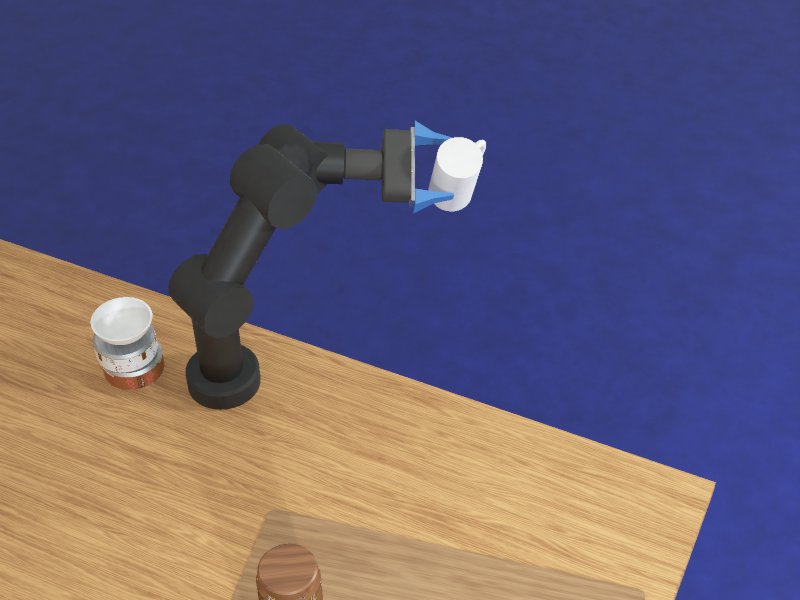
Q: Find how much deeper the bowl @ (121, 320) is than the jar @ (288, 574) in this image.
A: 0.38 meters
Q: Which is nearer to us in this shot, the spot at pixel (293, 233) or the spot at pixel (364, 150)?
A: The spot at pixel (364, 150)
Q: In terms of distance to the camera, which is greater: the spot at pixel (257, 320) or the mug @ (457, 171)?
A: The spot at pixel (257, 320)
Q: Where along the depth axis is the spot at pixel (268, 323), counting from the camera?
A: 3.06 meters
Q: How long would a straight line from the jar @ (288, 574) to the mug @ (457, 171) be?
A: 0.66 meters
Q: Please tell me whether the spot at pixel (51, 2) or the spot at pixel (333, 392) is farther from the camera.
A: The spot at pixel (51, 2)
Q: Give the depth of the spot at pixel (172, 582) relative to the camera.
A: 1.60 meters
